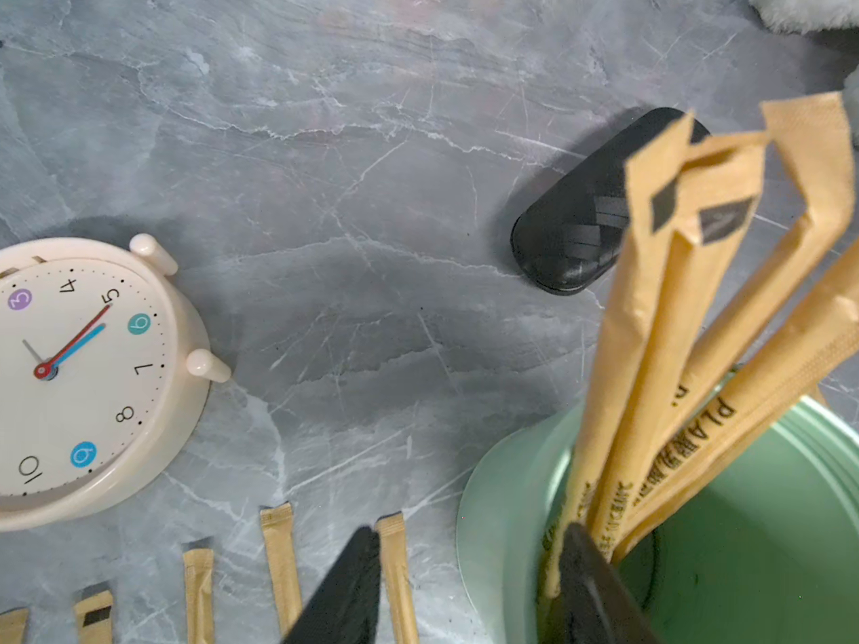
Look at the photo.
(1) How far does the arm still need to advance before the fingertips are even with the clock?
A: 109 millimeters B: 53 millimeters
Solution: A
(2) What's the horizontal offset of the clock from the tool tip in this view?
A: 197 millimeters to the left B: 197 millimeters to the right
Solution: A
